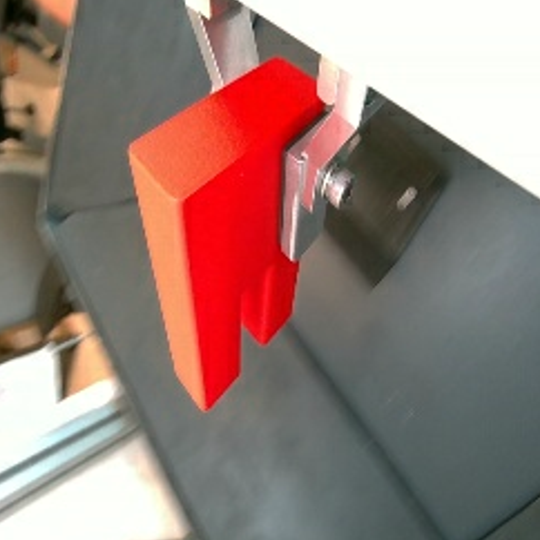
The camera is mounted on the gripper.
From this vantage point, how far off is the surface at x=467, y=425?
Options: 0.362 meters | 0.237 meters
0.362 meters
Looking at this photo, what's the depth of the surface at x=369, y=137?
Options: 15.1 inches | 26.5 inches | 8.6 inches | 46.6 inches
15.1 inches
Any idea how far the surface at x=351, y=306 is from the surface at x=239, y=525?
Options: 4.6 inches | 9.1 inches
9.1 inches
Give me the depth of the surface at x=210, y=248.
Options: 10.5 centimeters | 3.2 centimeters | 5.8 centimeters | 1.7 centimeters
10.5 centimeters
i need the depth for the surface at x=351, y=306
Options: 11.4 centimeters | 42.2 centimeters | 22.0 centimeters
42.2 centimeters
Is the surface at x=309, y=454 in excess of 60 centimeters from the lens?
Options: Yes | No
No
